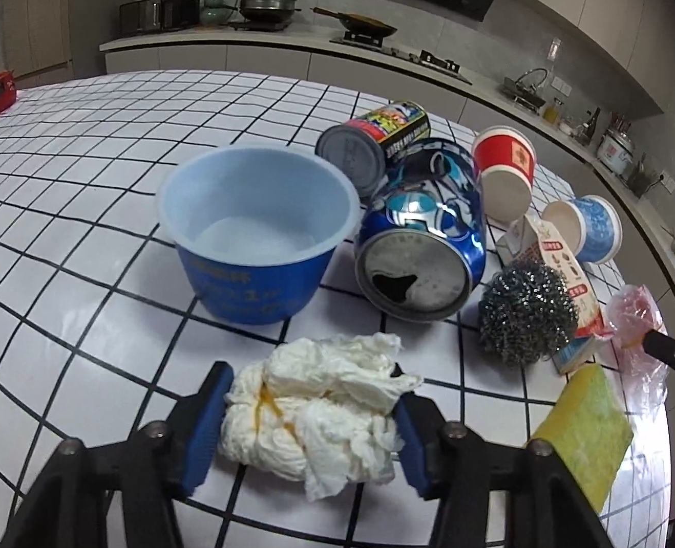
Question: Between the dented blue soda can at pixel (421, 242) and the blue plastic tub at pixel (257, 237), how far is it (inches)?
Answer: 3.7 in

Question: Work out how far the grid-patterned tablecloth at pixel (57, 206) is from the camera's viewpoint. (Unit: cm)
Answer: 15.5 cm

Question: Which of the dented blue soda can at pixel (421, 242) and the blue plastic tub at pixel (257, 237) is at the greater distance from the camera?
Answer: the blue plastic tub

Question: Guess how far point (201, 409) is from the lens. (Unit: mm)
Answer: 80 mm

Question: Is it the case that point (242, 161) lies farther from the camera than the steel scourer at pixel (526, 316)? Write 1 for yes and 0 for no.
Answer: 1

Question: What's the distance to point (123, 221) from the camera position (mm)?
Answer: 160 mm

